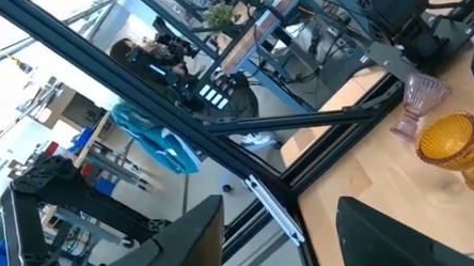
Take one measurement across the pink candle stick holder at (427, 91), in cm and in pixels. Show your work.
Actual size: about 9.8 cm
Opposite edges: (393, 132), (435, 77)
Apparent size = sqrt((435 - 393)^2 + (132 - 77)^2) = 69 px
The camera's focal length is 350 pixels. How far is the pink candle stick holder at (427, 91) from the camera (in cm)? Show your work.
Distance = focal length * actual size / apparent size = 350 * 9.8 / 69 = 49.7 cm
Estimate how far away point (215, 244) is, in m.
0.090
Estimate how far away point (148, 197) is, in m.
4.464
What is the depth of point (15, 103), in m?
4.149
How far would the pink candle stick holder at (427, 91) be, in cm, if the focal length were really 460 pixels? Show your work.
Distance = focal length * actual size / apparent size = 460 * 9.8 / 69 = 65.3 cm
